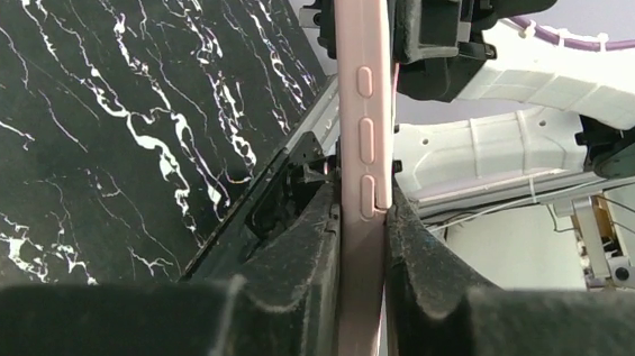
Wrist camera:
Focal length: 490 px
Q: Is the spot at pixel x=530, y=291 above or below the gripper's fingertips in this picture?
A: below
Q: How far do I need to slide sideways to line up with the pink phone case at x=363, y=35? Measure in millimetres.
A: 1 mm to the right
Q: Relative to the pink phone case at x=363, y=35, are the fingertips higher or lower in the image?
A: lower
